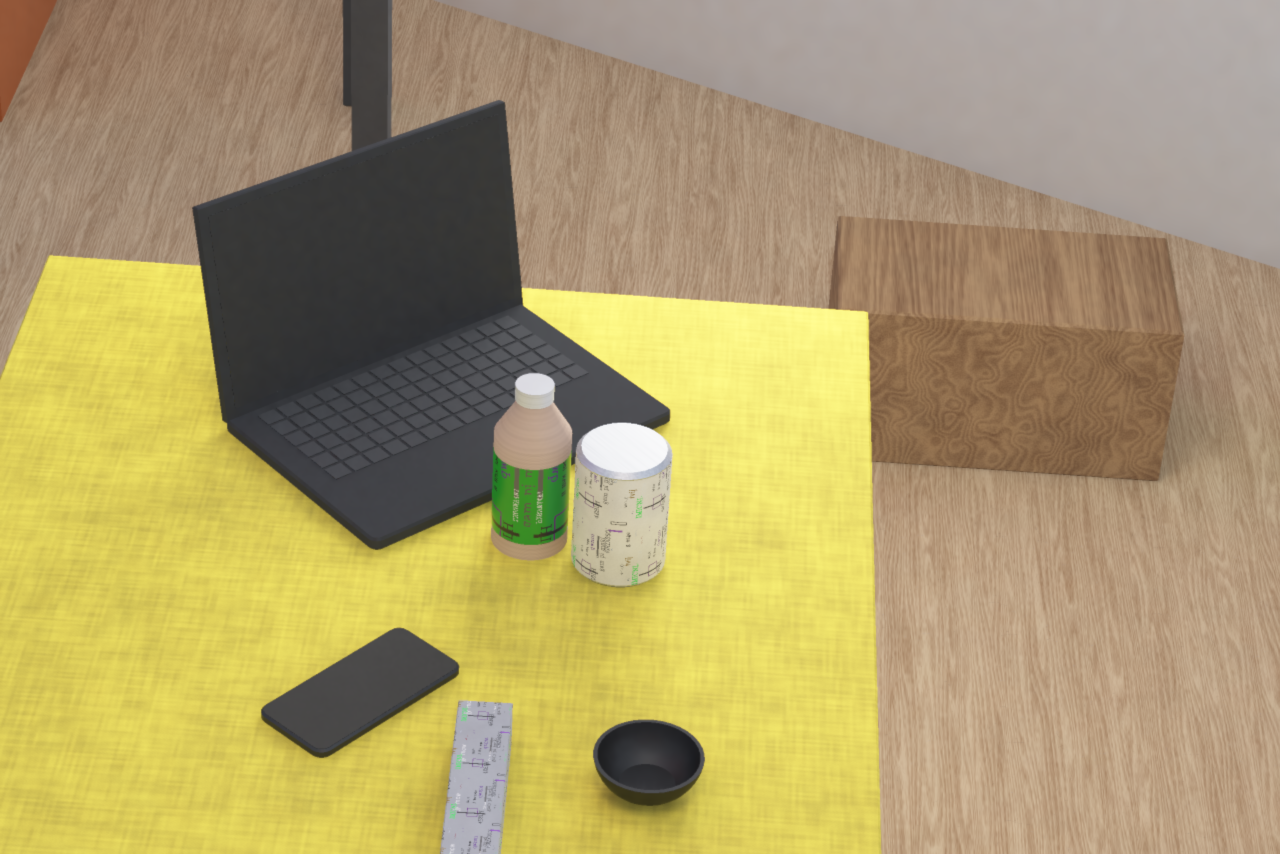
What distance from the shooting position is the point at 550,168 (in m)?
4.718

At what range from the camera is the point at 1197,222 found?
15.145 ft

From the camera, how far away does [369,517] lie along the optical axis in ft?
7.955

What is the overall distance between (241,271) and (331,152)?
226.3cm

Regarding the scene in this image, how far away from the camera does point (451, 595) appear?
2.367 m

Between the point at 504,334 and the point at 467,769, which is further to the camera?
the point at 504,334

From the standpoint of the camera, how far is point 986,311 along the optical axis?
13.088 ft

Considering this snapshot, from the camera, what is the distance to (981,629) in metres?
3.826

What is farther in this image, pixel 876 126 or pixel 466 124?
pixel 876 126

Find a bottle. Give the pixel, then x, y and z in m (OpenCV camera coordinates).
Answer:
(531, 473), at (-0.084, 0.036, 2.361)

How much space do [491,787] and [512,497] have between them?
318 millimetres

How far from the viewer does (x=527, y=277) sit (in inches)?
175.35

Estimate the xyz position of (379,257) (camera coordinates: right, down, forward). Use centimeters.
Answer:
(-21.9, -14.2, 257.4)

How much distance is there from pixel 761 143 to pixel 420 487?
7.986 ft

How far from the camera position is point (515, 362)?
2.616 metres

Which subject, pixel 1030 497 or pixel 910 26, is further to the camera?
pixel 910 26

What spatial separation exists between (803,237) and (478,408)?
2.083 metres

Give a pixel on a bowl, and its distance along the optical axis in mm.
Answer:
(648, 761), 2211 mm

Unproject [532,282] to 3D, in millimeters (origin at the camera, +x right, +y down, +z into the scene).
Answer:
(-156, -210, 4443)
